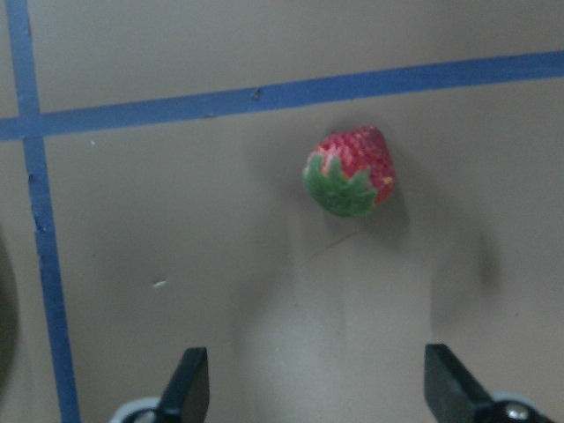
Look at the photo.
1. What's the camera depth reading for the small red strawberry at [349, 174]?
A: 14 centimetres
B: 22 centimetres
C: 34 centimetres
A
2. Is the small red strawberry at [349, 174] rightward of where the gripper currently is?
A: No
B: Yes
B
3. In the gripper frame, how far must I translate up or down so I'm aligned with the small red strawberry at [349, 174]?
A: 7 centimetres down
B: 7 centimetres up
B
